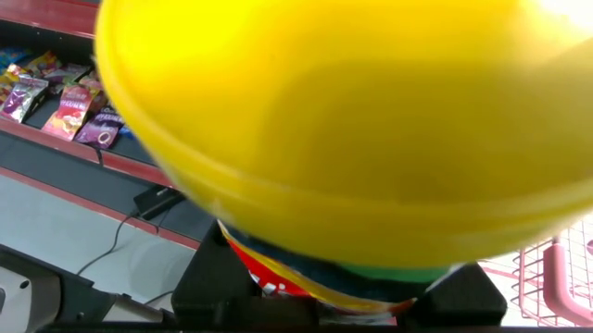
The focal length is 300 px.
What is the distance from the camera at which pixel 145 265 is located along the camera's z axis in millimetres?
1138

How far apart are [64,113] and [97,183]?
502mm

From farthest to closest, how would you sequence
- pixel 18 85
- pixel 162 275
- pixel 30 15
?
1. pixel 162 275
2. pixel 18 85
3. pixel 30 15

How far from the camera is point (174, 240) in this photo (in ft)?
3.59

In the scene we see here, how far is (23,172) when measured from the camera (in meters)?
1.31

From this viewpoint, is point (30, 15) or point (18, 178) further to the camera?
point (18, 178)

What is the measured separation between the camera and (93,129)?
2.611 feet

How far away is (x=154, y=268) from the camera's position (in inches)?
44.50

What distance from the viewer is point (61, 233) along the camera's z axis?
1.23m

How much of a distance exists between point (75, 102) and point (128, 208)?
0.48 m

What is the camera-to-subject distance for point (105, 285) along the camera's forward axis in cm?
112.7

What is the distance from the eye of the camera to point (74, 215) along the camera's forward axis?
1.26 metres

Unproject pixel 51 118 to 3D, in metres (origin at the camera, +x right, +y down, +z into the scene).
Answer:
(-0.663, -0.135, 0.837)

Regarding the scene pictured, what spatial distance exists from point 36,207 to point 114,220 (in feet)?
1.20

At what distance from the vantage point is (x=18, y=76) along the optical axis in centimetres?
91.6

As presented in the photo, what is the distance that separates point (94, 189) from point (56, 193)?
204mm

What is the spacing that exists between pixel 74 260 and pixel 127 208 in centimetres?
28.4

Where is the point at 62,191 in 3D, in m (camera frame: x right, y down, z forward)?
(-0.954, 0.100, 1.261)

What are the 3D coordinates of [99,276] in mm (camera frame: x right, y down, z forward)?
(-725, 407, 1143)

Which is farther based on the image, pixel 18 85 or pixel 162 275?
pixel 162 275

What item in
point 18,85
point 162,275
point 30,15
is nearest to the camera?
point 30,15

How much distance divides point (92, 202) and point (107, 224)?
10.6 cm
